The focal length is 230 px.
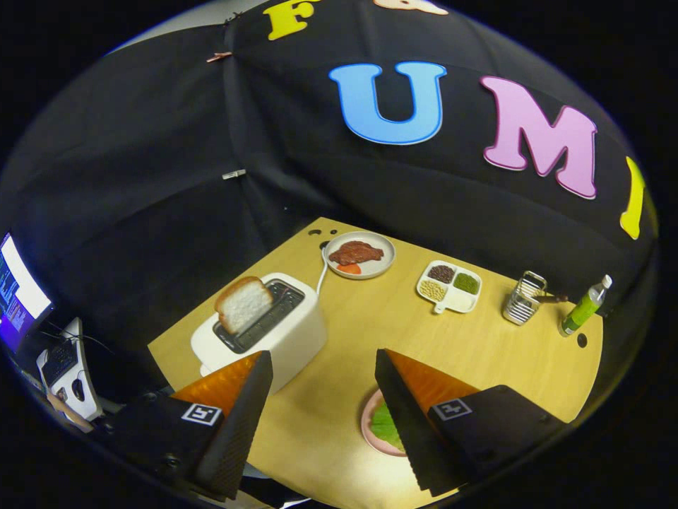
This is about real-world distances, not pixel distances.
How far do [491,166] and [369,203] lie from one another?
0.41 m

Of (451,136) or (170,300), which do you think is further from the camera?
(170,300)

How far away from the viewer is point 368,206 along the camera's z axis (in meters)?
0.75

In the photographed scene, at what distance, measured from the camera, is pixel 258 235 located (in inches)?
40.57

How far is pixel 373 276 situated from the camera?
58.0 centimetres

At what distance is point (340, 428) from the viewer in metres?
0.28

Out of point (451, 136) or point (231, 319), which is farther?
point (451, 136)

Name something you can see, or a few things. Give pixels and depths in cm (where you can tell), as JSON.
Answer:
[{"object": "wooden table", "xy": [502, 353], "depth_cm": 35.3}, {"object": "grey plate", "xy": [378, 265], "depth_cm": 61.4}, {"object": "green bottle", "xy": [585, 306]}, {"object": "pink plate", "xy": [367, 433], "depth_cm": 25.1}, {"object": "white toaster", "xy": [290, 331], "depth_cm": 29.4}, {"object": "metal rack", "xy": [523, 298]}]

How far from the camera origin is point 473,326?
1.395 ft

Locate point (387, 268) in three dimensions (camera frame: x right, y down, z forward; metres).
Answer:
(0.124, 0.042, 0.580)

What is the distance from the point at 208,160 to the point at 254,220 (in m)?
0.38

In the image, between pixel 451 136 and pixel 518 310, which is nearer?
pixel 518 310

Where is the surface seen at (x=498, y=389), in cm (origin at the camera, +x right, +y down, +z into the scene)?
(7.2, 6.6, 6.5)

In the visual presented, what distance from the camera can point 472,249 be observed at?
2.025 ft

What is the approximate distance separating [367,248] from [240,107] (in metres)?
0.81

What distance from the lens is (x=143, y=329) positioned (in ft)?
2.09

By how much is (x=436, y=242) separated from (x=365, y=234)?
22.8 centimetres

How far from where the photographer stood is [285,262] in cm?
67.1
